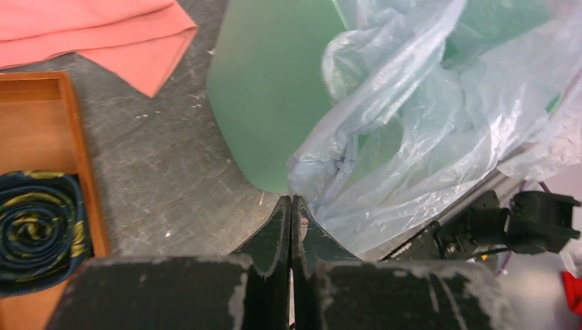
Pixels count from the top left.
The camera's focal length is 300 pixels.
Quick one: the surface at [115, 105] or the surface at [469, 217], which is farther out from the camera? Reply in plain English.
I'd go with the surface at [469, 217].
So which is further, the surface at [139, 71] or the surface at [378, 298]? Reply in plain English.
Looks like the surface at [139, 71].
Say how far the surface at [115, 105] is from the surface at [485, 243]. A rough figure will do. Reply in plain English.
Around 584 mm, point to point.
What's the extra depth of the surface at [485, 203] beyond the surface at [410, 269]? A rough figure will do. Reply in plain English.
Roughly 530 mm.
